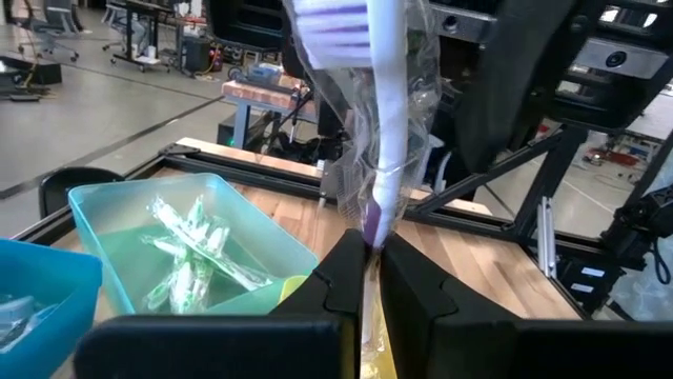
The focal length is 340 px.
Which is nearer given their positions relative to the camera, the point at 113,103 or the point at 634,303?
the point at 634,303

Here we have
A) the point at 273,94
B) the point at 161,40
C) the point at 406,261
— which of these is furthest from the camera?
the point at 161,40

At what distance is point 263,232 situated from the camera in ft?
1.46

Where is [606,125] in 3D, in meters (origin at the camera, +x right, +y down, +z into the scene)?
(0.112, -0.028, 0.141)

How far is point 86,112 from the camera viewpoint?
3.24 metres

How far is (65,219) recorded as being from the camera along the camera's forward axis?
1.371ft

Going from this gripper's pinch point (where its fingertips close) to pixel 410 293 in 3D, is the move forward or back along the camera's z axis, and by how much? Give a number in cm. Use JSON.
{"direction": "back", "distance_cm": 4.1}

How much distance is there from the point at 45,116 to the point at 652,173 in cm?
482.0

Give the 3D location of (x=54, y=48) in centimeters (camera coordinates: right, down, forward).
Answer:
(-374.5, -188.7, 443.5)

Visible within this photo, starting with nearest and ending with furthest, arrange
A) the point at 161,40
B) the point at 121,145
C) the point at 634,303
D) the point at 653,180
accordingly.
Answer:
the point at 634,303
the point at 653,180
the point at 121,145
the point at 161,40

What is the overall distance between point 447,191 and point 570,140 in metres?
0.23

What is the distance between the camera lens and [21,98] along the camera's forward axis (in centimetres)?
312.1

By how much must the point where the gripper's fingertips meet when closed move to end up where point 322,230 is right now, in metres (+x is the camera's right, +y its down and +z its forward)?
(-0.038, 0.044, 0.466)

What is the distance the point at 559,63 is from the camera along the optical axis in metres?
0.12

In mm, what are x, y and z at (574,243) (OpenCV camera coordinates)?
(504, 109, 719)

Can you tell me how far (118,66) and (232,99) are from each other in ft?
15.38

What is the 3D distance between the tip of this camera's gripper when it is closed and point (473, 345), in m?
0.07

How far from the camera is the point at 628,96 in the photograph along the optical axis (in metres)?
0.14

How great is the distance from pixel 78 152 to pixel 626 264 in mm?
3122

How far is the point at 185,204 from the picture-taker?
1.613 ft

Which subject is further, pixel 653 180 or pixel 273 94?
pixel 653 180

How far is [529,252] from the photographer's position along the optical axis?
0.68 meters

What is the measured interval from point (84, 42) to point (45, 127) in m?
3.32

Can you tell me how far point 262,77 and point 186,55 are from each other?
14.409ft

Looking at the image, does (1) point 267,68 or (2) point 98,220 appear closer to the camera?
(2) point 98,220

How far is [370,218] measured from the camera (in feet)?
0.30

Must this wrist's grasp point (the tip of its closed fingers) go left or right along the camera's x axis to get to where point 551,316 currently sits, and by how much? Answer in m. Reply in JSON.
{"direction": "right", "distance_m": 0.303}
